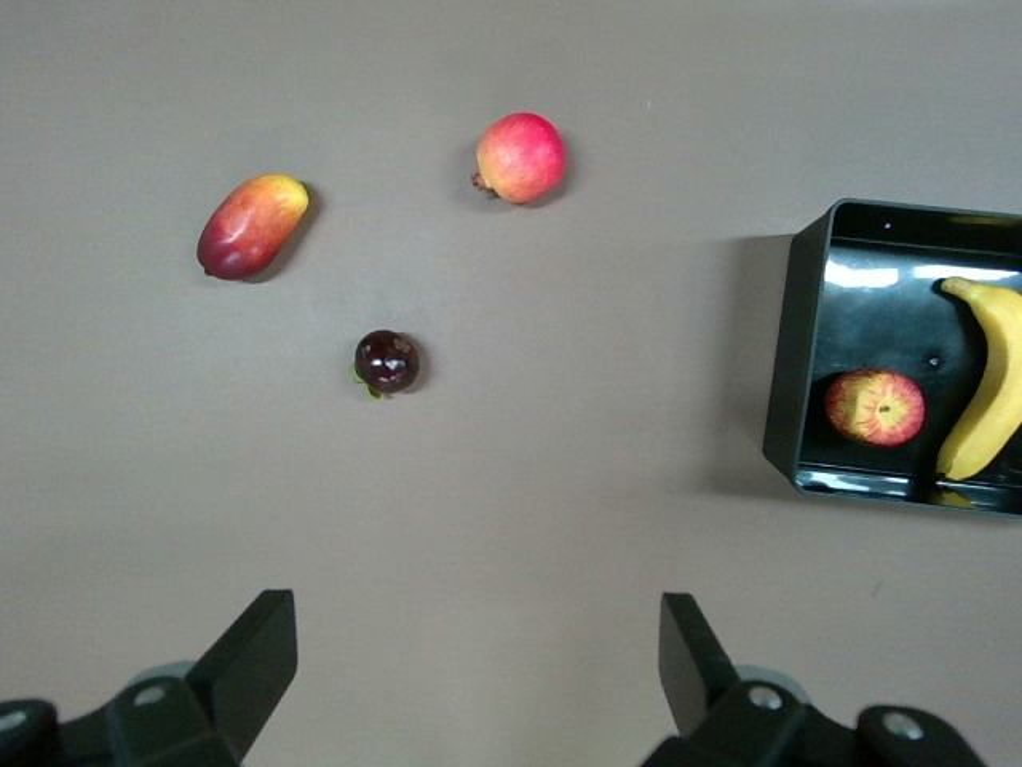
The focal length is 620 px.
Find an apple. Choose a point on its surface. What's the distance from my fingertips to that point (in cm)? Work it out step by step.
Where the fingertips would meet: pixel (477, 624), depth: about 16.4 cm
Apple: pixel (874, 406), depth: about 53.2 cm
Forward = object depth - fingertip depth = 53.2 - 16.4 = 36.8 cm
Right of the fingertips: about 32.0 cm
Down from the fingertips: about -4.8 cm
Total distance = sqrt(forward^2 + right^2 + down^2) = sqrt(36.8^2 + 32.0^2 + (-4.8)^2) = 49.0 cm
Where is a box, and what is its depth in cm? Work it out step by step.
Location: (867, 267)
Edges: (890, 501), (918, 206)
Apparent size = sqrt((918 - 890)^2 + (501 - 206)^2) = 296 px
Real size: about 27.2 cm
Distance from the camera = focal length * real size / apparent size = 620 * 27.2 / 296 = 57.0 cm
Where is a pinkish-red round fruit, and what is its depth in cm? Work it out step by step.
Location: (519, 152)
Edges: (515, 202), (526, 112)
Apparent size = sqrt((526 - 515)^2 + (202 - 112)^2) = 91 px
Real size: about 7.6 cm
Distance from the camera = focal length * real size / apparent size = 620 * 7.6 / 91 = 51.8 cm
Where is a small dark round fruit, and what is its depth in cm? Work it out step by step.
Location: (385, 355)
Edges: (356, 376), (414, 347)
Apparent size = sqrt((414 - 356)^2 + (376 - 347)^2) = 65 px
Real size: about 6.1 cm
Distance from the camera = focal length * real size / apparent size = 620 * 6.1 / 65 = 58.2 cm
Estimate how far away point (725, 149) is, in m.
0.588
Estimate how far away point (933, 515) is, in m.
0.606
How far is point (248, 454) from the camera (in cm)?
63.8
